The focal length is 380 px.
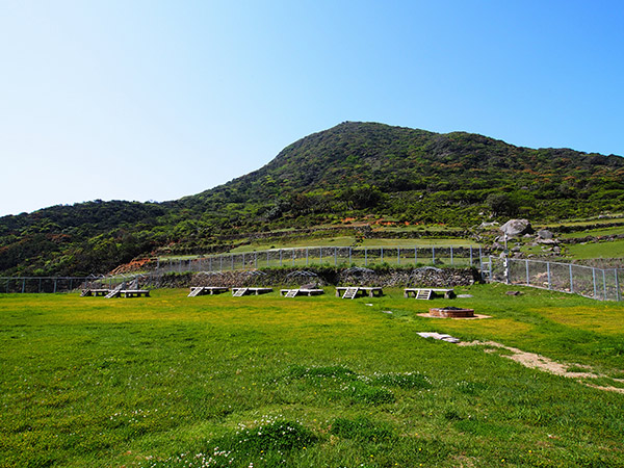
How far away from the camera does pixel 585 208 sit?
59.6 m

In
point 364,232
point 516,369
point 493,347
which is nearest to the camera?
point 516,369

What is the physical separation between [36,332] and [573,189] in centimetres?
8777

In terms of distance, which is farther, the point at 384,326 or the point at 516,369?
the point at 384,326

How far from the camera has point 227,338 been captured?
11297 millimetres

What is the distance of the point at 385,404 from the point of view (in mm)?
5812

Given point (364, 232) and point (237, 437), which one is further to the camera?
point (364, 232)

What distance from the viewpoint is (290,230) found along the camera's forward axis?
6569 centimetres

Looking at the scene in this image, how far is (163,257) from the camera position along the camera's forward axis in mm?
61500

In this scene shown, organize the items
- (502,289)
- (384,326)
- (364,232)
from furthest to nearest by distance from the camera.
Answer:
(364,232), (502,289), (384,326)

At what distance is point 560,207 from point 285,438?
7275cm

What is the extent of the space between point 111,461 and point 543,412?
5613 mm

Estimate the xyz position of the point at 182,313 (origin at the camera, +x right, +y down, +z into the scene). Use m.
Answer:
(-6.47, 3.98, 19.09)

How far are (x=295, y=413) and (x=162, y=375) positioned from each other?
10.6 feet

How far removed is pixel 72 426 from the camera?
4980 mm

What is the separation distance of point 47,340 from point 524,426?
1176 centimetres

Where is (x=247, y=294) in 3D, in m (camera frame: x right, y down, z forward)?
(-5.50, 5.15, 32.31)

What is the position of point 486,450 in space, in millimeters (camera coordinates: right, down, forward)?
(1970, 2452, 4320)

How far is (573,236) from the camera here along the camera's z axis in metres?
41.5

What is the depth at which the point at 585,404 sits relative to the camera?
5.73 metres

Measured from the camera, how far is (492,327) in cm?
1318

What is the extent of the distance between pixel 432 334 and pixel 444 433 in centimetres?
725

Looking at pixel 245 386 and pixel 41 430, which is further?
pixel 245 386
